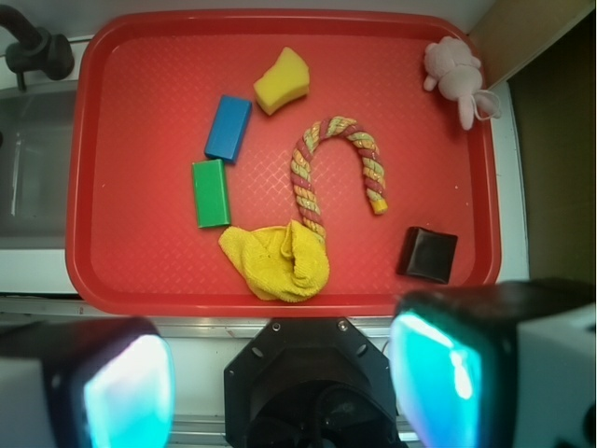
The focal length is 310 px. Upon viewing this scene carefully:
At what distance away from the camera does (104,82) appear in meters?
0.29

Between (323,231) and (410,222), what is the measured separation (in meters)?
0.09

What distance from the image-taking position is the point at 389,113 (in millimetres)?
300

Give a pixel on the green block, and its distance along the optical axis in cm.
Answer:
[212, 194], 27.2 cm

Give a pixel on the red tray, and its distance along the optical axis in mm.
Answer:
(141,271), 278 mm

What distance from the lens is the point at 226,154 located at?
0.28 m

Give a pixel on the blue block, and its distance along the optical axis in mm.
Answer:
(229, 129), 279 mm

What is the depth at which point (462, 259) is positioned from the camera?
288 millimetres

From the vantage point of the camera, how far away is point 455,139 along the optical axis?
300 millimetres

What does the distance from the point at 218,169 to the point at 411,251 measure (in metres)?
0.19

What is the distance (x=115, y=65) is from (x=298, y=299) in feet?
0.95

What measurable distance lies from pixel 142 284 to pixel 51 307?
0.09 meters

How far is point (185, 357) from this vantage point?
0.893ft

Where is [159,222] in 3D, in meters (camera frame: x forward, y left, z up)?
(0.283, 0.114, 0.005)

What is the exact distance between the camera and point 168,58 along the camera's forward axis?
297 millimetres

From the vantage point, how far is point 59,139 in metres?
0.29

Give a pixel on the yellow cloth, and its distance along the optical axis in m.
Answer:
(277, 259), 0.269 m

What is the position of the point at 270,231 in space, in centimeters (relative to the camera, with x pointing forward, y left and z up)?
(28.1, 1.2, -0.2)
